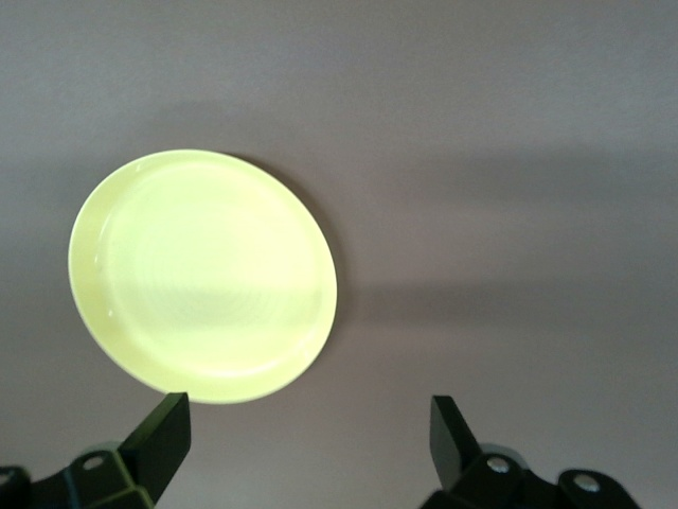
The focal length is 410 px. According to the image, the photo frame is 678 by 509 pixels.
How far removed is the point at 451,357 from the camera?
0.307 meters

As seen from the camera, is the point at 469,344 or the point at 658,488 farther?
the point at 658,488

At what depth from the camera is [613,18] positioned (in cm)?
23.5

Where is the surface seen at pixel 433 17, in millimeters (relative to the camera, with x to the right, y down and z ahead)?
(54, -141, 240)

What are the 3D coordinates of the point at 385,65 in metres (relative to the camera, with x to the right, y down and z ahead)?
(0.027, -0.117, 0.250)

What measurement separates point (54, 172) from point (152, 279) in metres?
0.098

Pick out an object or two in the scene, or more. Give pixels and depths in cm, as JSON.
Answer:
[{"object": "yellow plate", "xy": [202, 276], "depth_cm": 29.3}]

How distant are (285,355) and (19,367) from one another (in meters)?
0.225

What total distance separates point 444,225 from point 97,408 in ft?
1.045

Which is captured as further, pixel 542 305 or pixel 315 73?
pixel 542 305

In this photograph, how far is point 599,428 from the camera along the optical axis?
0.319 m

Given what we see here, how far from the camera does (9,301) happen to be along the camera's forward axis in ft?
1.033

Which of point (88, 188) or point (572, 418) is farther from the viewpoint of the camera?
point (572, 418)

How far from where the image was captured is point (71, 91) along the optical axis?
0.868 ft

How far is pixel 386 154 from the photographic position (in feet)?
0.871

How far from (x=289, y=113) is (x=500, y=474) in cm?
22.8

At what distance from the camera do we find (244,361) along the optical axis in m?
0.311

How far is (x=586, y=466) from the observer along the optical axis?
0.330m
